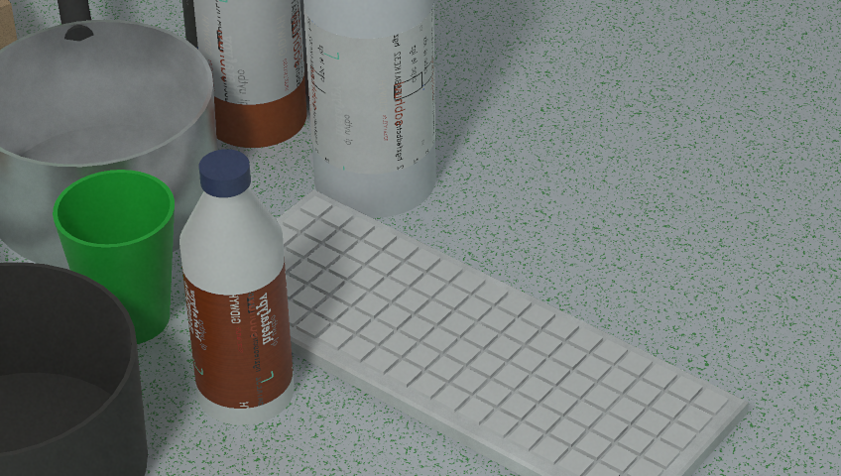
* **the cup located at (117,220) distance from viewpoint:** 1.44 m.
* **distance from camera to the bottle located at (236,297):** 1.30 m.
* **the keyboard located at (487,356) distance from viewpoint:** 1.39 m.
* **depth to the pot located at (97,117):** 1.60 m.
* **Euclidean the surface at (680,469)–the cup located at (117,220):** 0.41 m.
* **camera range to the surface at (680,469):** 1.32 m.
* **the surface at (8,348) distance to camera:** 1.39 m.
* **the surface at (184,24) range from camera:** 1.65 m.
